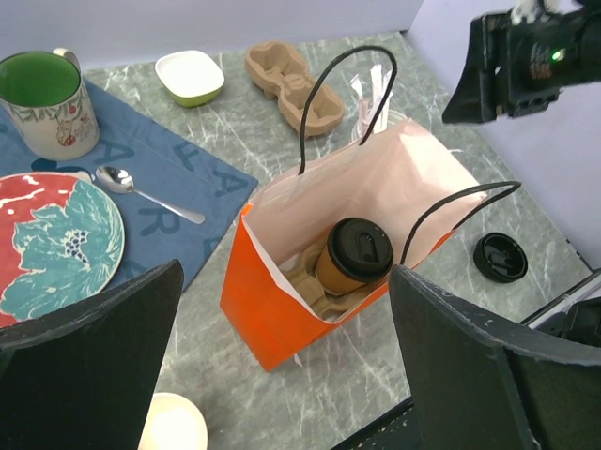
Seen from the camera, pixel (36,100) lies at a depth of 0.51 m.
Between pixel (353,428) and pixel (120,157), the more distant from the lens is pixel (120,157).
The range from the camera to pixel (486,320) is 0.09 m.
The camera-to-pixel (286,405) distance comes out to 0.47 m.
